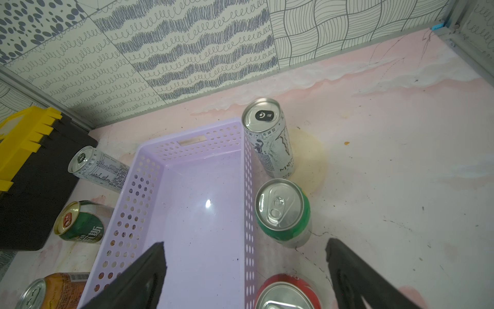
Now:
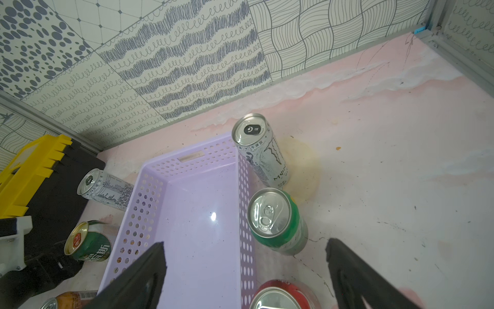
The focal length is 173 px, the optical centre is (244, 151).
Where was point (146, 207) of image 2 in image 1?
[141, 190]
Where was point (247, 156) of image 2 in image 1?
[257, 143]
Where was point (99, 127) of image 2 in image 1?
[91, 102]
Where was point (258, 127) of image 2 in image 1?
[272, 113]
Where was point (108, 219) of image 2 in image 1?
[100, 199]
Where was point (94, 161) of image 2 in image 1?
[85, 139]
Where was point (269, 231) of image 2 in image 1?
[279, 224]
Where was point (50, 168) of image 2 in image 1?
[37, 142]
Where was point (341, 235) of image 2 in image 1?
[345, 231]
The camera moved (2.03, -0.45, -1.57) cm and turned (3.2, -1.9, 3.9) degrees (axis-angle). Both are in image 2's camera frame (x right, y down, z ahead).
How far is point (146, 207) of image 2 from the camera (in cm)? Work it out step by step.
Match in image 1: (141, 190)
Lens distortion: small
Without the rotation = (141, 190) rotated by (-3.2, 1.9, -3.9) degrees = (150, 206)
Parallax in x = 150 - 146 = 4 px, too small to triangulate
Estimated depth ≈ 38.9 cm
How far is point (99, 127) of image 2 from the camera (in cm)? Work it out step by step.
Match in image 1: (91, 102)
Lens distortion: small
Without the rotation = (91, 102) rotated by (-3.2, 1.9, -3.9) degrees = (100, 123)
Parallax in y = 123 - 127 = -4 px, too small to triangulate
Estimated depth ≈ 68.0 cm
